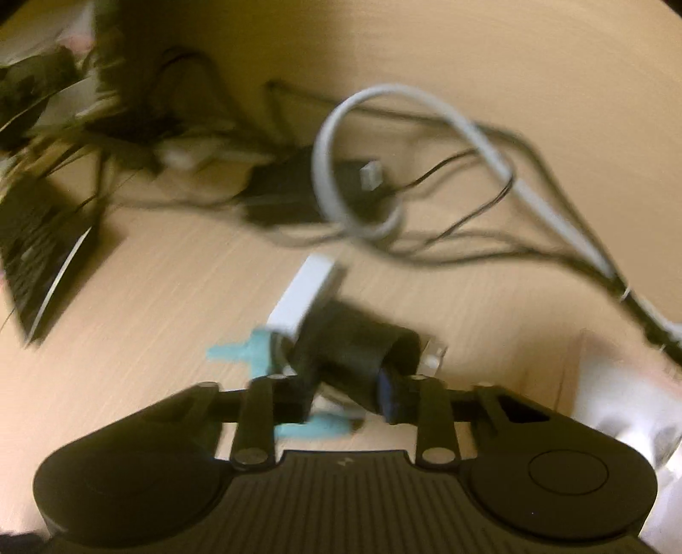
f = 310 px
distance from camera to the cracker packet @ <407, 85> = No cracker packet visible
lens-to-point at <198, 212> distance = 29.2 centimeters
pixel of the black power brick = <286, 192>
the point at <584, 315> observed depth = 21.2 centimeters
